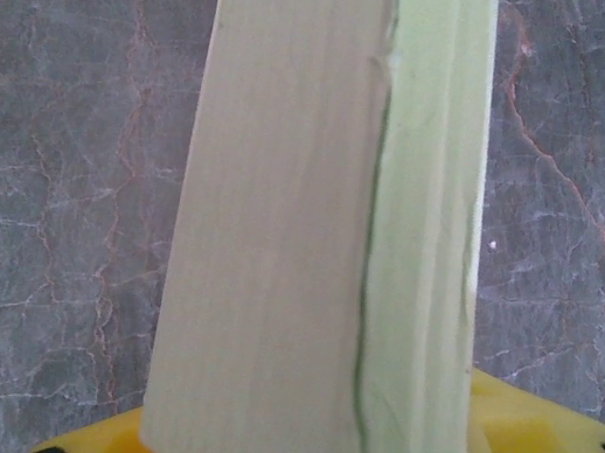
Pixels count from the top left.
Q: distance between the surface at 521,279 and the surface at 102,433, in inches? Roughly 7 inches in a straight line.
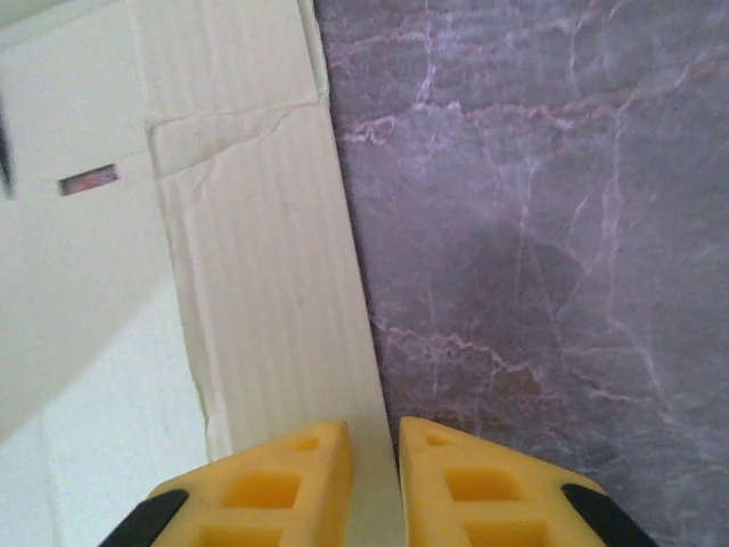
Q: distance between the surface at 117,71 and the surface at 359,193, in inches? Roughly 3 inches in a straight line.
